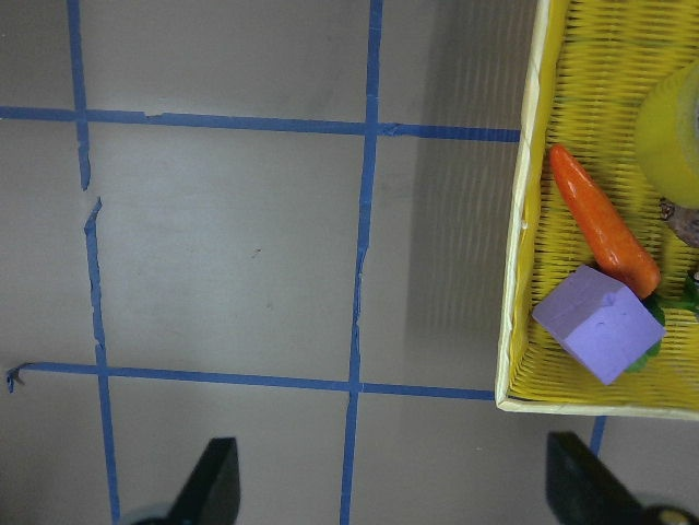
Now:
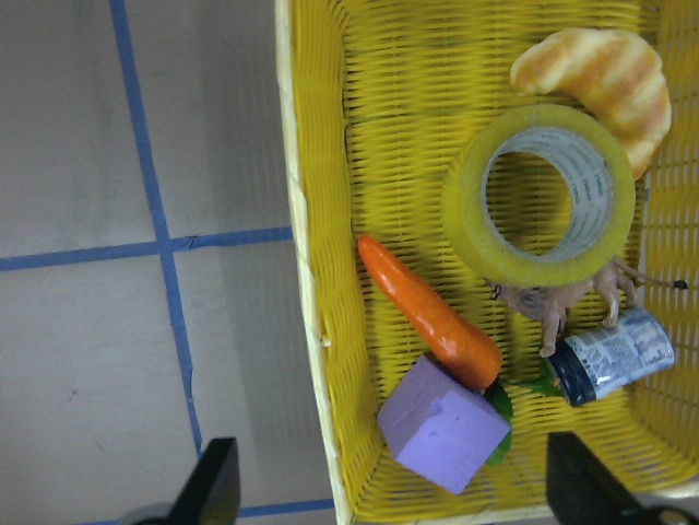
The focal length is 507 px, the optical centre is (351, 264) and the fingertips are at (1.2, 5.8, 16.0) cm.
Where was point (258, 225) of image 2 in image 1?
[458, 123]
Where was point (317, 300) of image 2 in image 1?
[526, 182]
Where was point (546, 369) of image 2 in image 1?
[691, 295]
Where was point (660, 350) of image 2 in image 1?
out of view
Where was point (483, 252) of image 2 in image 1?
[687, 161]
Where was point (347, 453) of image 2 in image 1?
[516, 331]
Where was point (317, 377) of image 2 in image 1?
[513, 253]
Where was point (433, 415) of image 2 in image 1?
[604, 306]
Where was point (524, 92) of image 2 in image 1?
out of view
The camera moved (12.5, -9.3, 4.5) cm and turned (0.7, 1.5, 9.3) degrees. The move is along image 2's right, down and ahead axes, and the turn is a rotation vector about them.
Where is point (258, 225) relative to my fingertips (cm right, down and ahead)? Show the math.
Match in image 1: (458, 123)
Lens distortion: small
Without the rotation = (458, 123) rotated by (-0.7, -1.5, -9.3) degrees = (420, 116)
Shift in x = 420 − 258 = 162 px
Pixels from centre = 420 − 351 = 69 px
Depth = (focal length × move right − pixels from centre × move ahead) / shift = (507 × 12.5 − 69 × 4.5) / 162 = (6337.5 − 310.5) / 162 = 6027 / 162 = 37.2 cm
Right of the camera = (x − centre x) × depth / focal length = (258 − 351) × 37.2 / 507 = -6.8 cm
Down from the camera = (y − centre y) × depth / focal length = (225 − 264) × 37.2 / 507 = -2.9 cm
Offset = (right, down, depth) − fingertips = (-6.8, -2.9, 37.2) − (1.2, 5.8, 16.0) = (-8.0, -8.7, 21.2) cm
Between the fingers? no
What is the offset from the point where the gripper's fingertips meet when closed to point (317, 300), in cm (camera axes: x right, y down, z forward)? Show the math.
Match in image 1: (526, 182)
Lens distortion: small
Without the rotation = (526, 182) rotated by (-0.7, -1.5, -9.3) degrees = (496, 163)
Shift in x = 496 − 317 = 179 px
Pixels from centre = 496 − 351 = 145 px
Depth = (focal length × move right − pixels from centre × move ahead) / shift = (507 × 12.5 − 145 × 4.5) / 179 = (6337.5 − 652.5) / 179 = 5685 / 179 = 31.8 cm
Right of the camera = (x − centre x) × depth / focal length = (317 − 351) × 31.8 / 507 = -2.1 cm
Down from the camera = (y − centre y) × depth / focal length = (300 − 264) × 31.8 / 507 = 2.3 cm
Offset = (right, down, depth) − fingertips = (-2.1, 2.3, 31.8) − (1.2, 5.8, 16.0) = (-3.3, -3.5, 15.8) cm
Between the fingers? no
